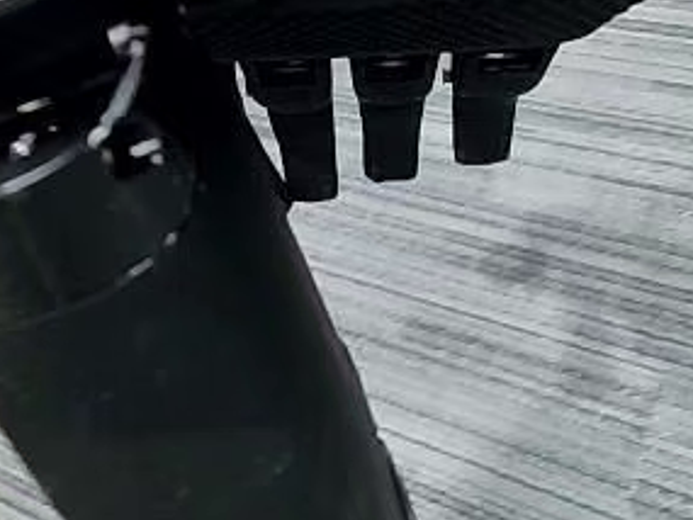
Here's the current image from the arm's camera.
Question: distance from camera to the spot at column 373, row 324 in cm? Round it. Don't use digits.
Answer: Sixty-seven centimetres.

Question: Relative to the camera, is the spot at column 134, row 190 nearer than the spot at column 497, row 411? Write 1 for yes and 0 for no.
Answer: 1

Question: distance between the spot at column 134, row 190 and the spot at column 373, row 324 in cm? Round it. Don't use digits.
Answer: Sixty-one centimetres.

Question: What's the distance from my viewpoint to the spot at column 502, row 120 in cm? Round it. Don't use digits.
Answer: Fourteen centimetres.

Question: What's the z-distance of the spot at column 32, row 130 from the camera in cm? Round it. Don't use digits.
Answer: Six centimetres.

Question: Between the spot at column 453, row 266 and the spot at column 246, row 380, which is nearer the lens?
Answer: The spot at column 246, row 380.

